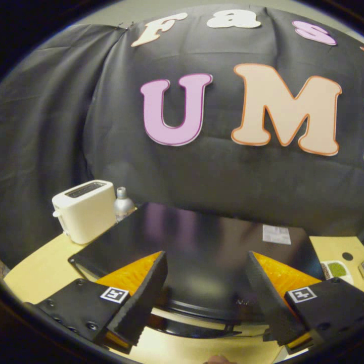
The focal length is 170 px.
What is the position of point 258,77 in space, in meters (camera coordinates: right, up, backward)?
(0.205, 0.365, -0.358)

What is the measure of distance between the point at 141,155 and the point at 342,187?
2.465ft

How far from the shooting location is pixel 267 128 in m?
0.415

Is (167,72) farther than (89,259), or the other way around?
(167,72)

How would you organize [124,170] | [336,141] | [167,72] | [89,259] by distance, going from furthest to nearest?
[124,170]
[167,72]
[336,141]
[89,259]

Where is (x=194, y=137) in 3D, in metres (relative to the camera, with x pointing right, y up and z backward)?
(0.037, 0.169, -0.527)

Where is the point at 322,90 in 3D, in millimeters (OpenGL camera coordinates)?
(400, 336, -283)

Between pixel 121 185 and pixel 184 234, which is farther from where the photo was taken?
pixel 121 185

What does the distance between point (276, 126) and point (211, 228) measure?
0.384m

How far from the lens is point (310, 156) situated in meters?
0.386

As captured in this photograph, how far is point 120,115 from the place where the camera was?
1.996 ft

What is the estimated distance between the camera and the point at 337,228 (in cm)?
39.8

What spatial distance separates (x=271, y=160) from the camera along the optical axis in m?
0.447

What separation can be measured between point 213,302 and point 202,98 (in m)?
0.557

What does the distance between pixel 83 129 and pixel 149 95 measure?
40.2 cm

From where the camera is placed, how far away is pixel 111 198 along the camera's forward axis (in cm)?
51.0

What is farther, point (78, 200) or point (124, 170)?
point (124, 170)

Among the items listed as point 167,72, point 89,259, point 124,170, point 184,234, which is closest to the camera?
point 89,259

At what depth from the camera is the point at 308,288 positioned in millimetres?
51

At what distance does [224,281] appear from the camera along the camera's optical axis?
14.3 cm

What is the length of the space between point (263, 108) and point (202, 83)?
21.4cm

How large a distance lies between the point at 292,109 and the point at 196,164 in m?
0.376

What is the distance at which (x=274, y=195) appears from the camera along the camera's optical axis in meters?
0.478
